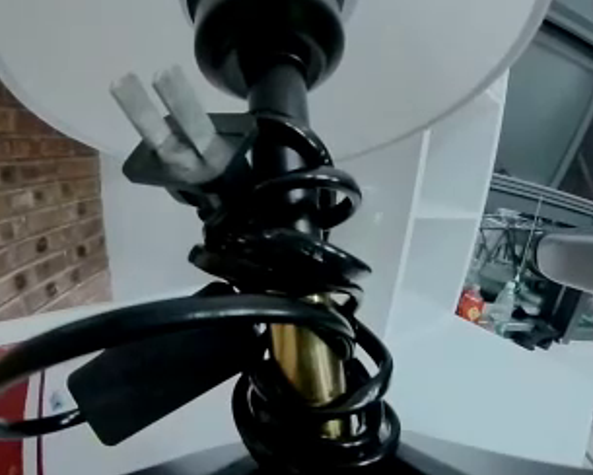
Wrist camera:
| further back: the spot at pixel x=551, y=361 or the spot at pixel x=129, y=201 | spot at pixel x=129, y=201 |
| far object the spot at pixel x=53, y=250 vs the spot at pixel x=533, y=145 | spot at pixel x=533, y=145 |
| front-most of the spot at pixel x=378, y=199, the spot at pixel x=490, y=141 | spot at pixel x=378, y=199 |
